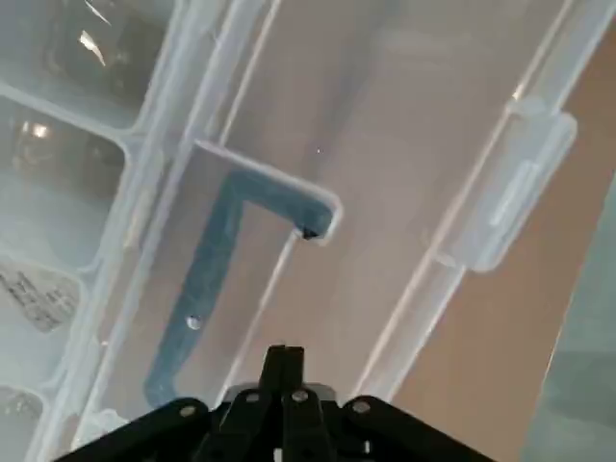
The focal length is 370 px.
Estimate the true distance between the spot at pixel (463,28) and the spot at pixel (360,374). Give it in inches.
9 inches
Who is nearer to the camera, the spot at pixel (360,374) or the spot at pixel (141,308)?
the spot at pixel (141,308)
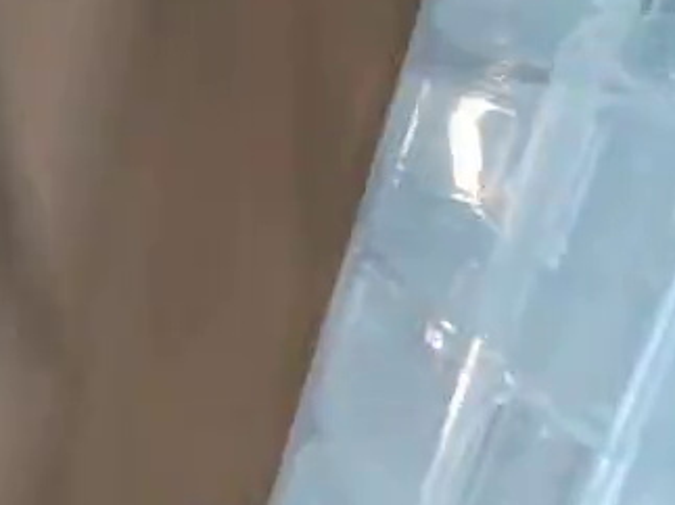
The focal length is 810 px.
Estimate the true distance between the spot at pixel (199,59) and the spot at pixel (659,82). Give it in inches.
4 inches
Who is nearer to the camera, the spot at pixel (199,59) or the spot at pixel (278,366)?
the spot at pixel (199,59)
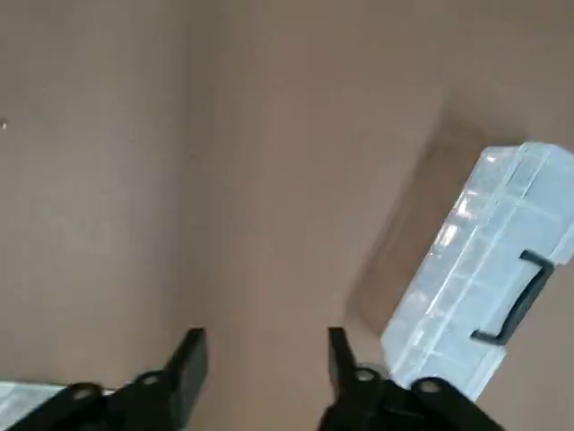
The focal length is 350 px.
Estimate the true distance between the spot at pixel (305,54) and the spot at pixel (365,201). Give it in inches.
9 inches
